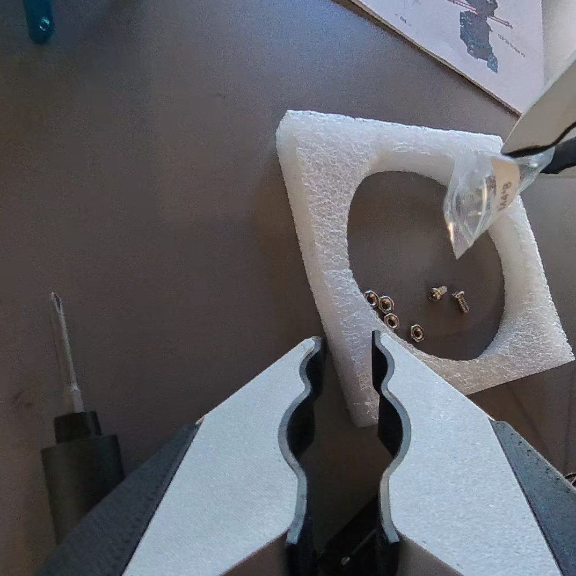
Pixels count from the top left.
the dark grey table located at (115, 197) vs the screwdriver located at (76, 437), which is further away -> The dark grey table, by depth.
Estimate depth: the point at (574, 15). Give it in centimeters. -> 32.5 cm or so.
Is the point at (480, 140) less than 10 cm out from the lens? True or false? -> False
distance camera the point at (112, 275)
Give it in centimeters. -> 14.1 cm from the camera.
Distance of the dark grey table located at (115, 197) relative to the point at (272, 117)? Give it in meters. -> I get 0.070 m.
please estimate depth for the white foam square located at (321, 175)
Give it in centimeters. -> I'd estimate 16.9 cm.
